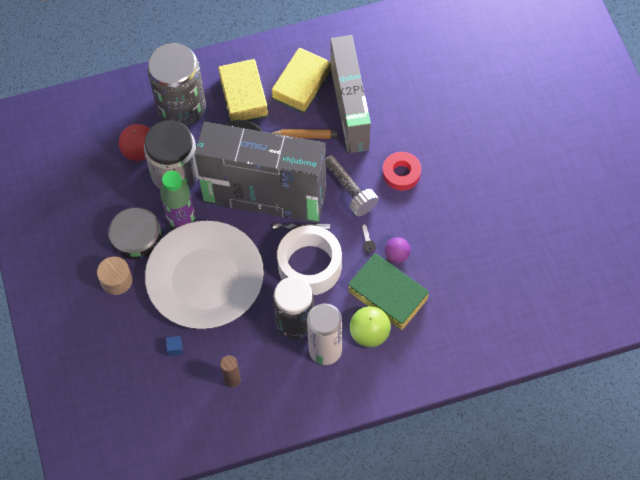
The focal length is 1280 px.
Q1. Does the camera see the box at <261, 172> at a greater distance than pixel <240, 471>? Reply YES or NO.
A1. NO

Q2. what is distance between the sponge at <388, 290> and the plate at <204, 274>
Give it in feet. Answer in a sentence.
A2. My estimate is 1.0 feet.

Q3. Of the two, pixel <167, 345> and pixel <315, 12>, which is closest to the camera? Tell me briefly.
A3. Pixel <167, 345>, it seems.

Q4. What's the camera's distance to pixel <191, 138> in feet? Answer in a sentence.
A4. I'd say 6.9 feet.

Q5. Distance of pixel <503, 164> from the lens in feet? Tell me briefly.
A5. Roughly 7.2 feet from the viewpoint.

